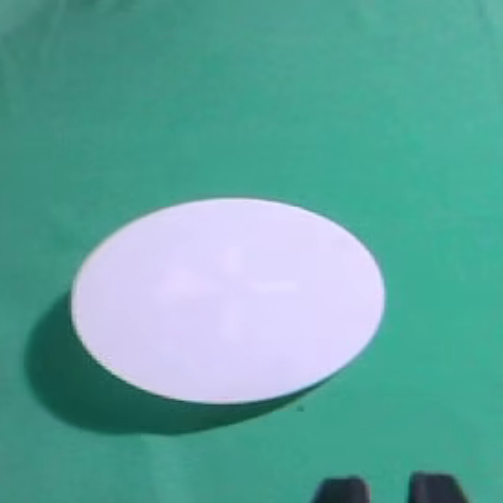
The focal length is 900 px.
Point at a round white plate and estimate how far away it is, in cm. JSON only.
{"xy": [222, 300], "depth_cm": 34.8}
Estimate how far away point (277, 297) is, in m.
0.350
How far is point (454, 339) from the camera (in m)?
0.330
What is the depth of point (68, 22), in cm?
60.7
